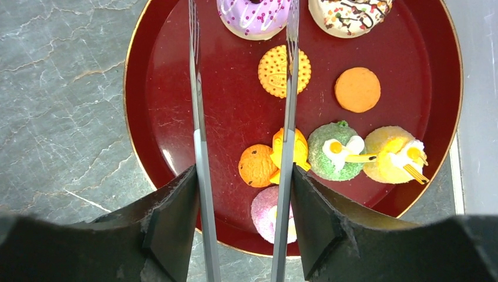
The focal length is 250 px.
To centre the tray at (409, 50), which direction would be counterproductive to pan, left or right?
left

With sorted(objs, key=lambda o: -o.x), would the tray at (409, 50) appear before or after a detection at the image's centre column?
before

